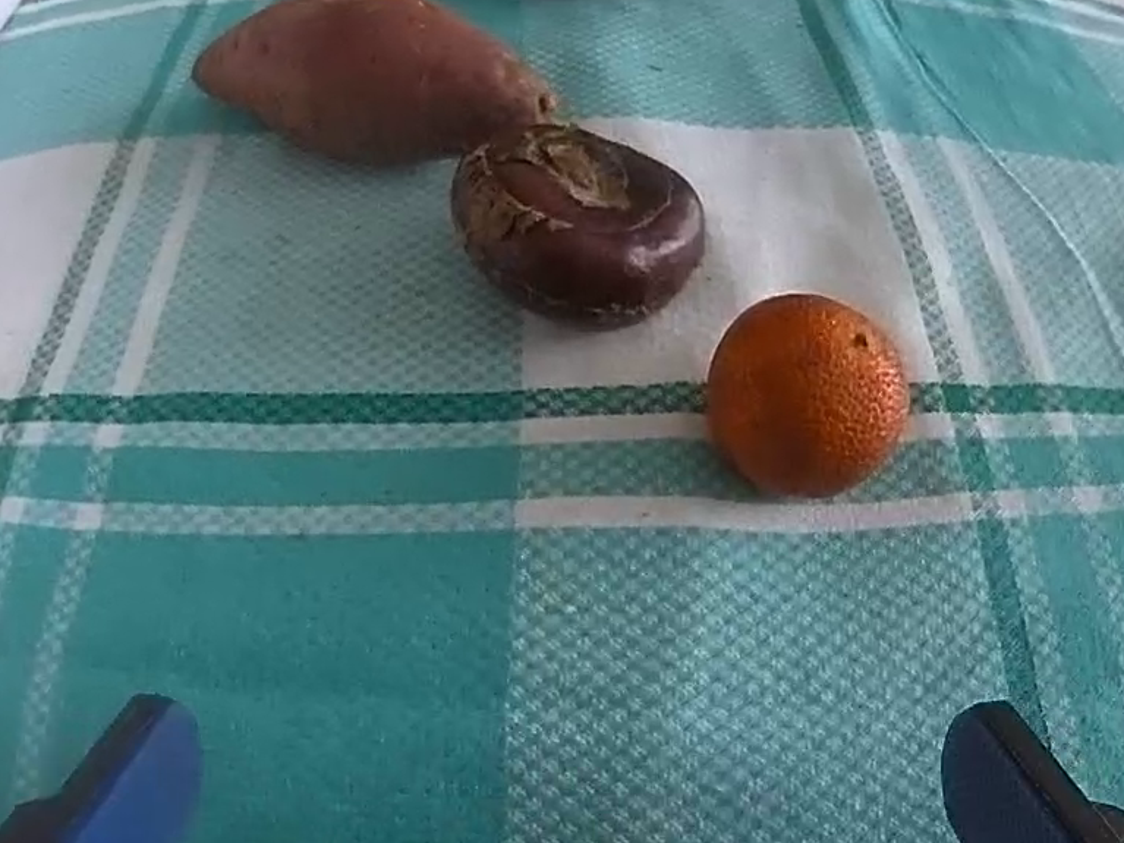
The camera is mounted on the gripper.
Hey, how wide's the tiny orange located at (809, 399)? Around 31 mm, I'd say.
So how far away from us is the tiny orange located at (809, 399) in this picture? Roughly 129 mm from the viewpoint.
